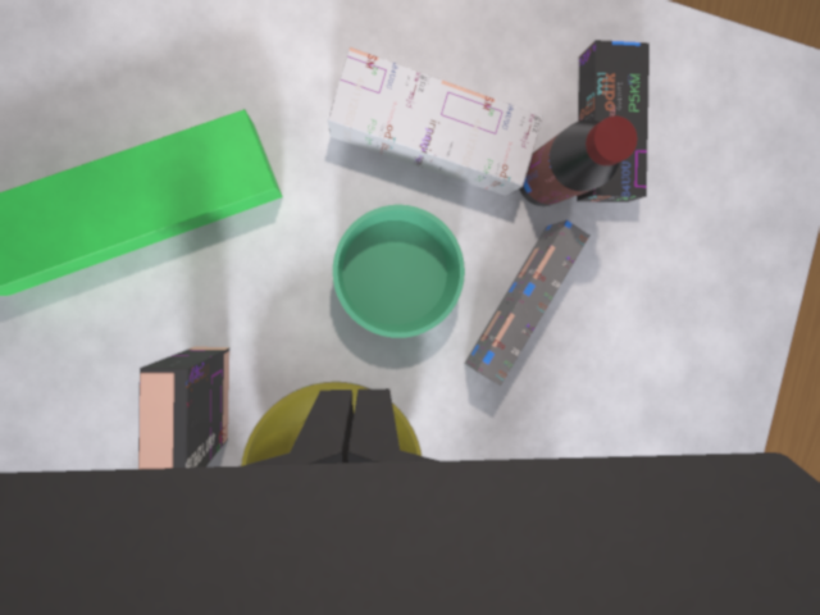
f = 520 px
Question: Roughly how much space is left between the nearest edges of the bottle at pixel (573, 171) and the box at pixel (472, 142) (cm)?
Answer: Approximately 0.4 cm.

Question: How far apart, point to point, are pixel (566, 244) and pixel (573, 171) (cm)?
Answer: Approximately 7.3 cm.

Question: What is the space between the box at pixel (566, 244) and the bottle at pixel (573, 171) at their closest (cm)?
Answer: Approximately 1.8 cm.

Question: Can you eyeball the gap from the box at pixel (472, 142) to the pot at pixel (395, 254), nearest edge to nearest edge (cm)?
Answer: Approximately 4.3 cm.

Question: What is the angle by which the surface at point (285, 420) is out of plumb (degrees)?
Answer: Approximately 45°.

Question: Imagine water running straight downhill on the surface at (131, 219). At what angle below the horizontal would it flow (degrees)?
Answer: Approximately 0°.

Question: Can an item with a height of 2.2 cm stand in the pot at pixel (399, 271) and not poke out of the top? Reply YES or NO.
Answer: YES.

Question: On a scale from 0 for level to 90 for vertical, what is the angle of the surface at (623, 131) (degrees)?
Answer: Approximately 0°.

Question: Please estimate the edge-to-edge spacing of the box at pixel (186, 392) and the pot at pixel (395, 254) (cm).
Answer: Approximately 10.4 cm.

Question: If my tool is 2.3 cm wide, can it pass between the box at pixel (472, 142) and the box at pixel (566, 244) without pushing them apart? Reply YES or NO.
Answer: YES.

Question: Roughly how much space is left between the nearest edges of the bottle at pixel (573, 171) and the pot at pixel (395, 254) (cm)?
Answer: Approximately 8.2 cm.

